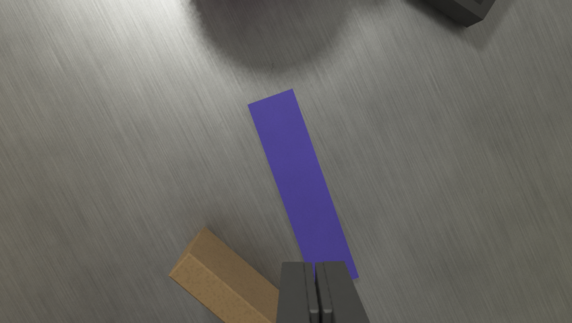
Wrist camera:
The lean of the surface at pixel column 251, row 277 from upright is 0°.
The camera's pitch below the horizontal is 84°.
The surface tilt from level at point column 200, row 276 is 0°.
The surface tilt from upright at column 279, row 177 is 90°.
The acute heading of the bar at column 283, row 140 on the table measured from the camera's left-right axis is 70°.
